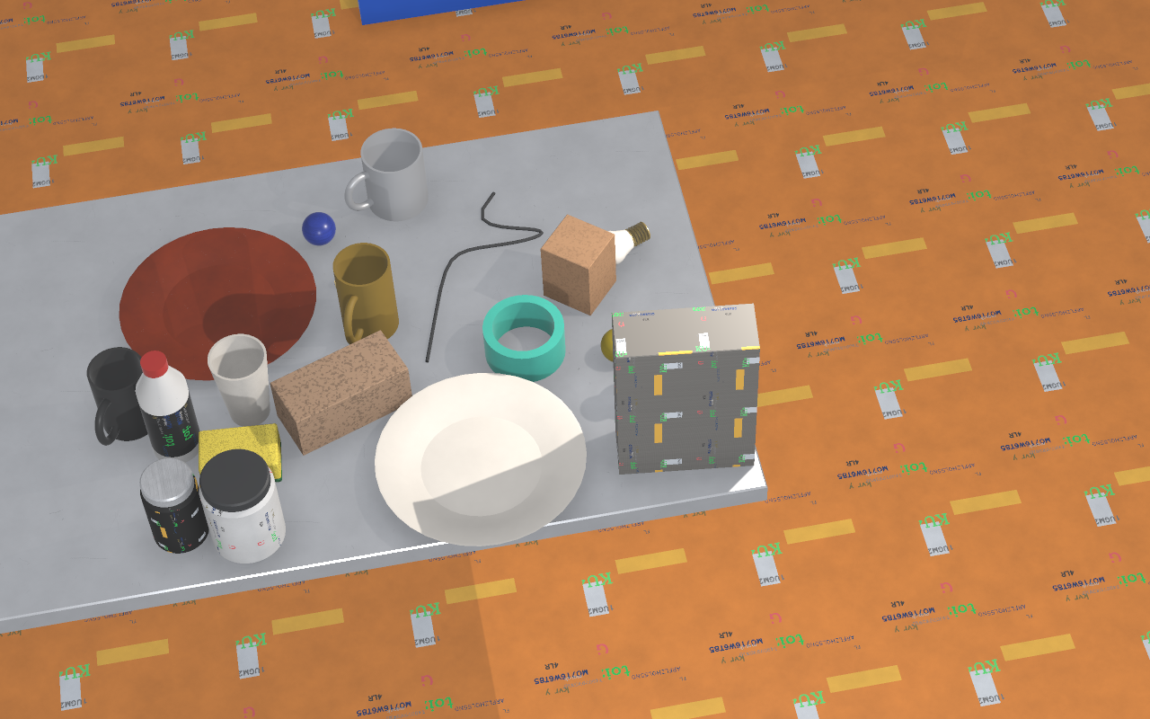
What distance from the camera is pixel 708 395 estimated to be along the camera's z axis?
8.505 feet

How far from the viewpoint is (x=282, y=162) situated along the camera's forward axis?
4.278m

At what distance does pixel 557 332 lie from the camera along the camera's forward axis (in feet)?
9.119

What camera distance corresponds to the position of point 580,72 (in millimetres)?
4396

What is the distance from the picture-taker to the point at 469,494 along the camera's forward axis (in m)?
2.692

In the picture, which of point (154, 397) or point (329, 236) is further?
point (329, 236)

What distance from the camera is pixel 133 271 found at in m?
2.925

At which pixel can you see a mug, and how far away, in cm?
(117, 395), 268.9 cm

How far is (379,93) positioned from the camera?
4.380 meters

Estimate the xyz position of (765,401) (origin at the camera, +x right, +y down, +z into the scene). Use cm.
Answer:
(32.3, 7.1, 390.1)

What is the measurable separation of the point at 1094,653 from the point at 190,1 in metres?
2.191

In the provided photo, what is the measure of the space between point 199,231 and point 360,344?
327 millimetres

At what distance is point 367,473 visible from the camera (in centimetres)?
272.0

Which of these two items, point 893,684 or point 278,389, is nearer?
point 278,389

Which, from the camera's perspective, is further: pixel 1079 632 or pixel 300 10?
pixel 300 10

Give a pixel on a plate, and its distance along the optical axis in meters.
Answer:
(480,459), 2.722 meters

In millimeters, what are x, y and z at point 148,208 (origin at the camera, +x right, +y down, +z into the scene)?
(-556, -196, 2990)

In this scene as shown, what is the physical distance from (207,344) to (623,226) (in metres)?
0.548

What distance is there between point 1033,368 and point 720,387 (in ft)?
4.853
